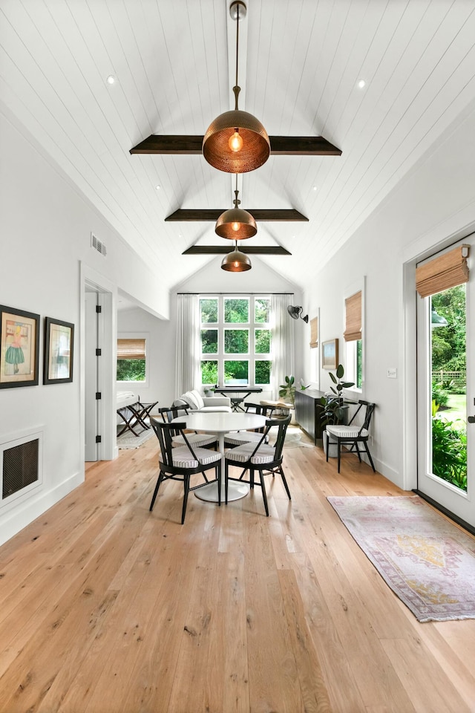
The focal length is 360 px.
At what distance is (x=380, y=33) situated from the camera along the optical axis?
2.41 meters

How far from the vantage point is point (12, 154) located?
103 inches

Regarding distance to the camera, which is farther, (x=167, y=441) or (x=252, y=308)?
(x=252, y=308)

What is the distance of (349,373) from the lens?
17.9 ft

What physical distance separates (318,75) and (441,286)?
2030mm

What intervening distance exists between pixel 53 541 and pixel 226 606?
4.79ft

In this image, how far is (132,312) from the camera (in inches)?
356

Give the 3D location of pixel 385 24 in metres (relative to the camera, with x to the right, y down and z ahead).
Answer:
(0.97, -2.17, 2.34)

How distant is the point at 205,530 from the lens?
2.75 meters

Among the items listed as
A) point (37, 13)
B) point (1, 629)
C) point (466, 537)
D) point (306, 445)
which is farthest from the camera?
point (306, 445)

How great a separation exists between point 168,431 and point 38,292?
1.61 metres

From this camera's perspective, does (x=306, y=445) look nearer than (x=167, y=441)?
No

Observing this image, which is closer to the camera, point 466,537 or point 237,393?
point 466,537

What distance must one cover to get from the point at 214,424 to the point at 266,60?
10.7 ft

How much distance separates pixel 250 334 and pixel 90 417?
5152 mm

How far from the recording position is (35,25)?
2.21 meters

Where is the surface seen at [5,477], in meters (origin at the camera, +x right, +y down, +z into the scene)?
(-1.69, 0.88, 2.61)

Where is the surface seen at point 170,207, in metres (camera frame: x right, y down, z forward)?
(-1.02, -2.26, 5.44)

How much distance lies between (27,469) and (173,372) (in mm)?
6136

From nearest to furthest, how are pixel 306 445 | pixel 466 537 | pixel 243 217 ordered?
1. pixel 466 537
2. pixel 243 217
3. pixel 306 445

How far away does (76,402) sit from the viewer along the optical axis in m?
3.76

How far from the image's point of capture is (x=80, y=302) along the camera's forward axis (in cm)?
379

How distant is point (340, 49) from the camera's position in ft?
8.71
